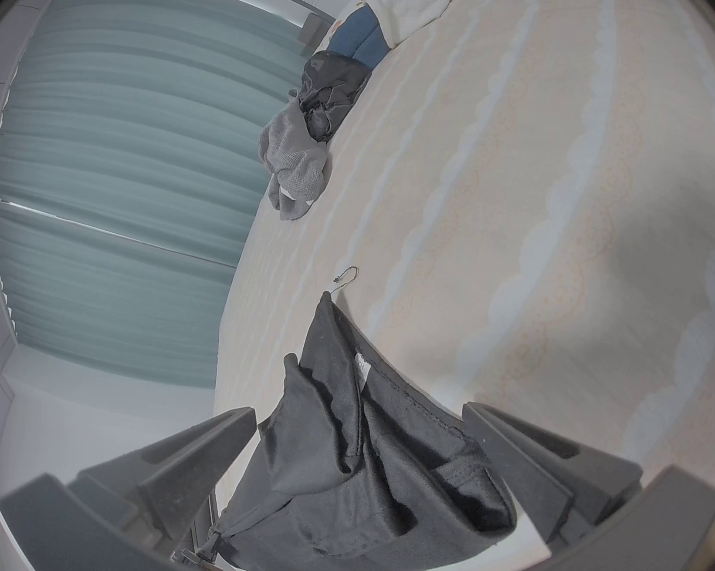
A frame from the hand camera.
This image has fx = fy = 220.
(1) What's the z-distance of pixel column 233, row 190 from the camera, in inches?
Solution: 51.9
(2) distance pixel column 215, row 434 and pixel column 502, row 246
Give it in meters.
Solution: 0.143
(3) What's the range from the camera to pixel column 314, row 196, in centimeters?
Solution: 33.2
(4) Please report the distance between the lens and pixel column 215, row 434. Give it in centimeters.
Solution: 5.7
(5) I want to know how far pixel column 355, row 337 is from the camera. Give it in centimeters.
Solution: 17.2
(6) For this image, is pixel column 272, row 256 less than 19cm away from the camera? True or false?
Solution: False.
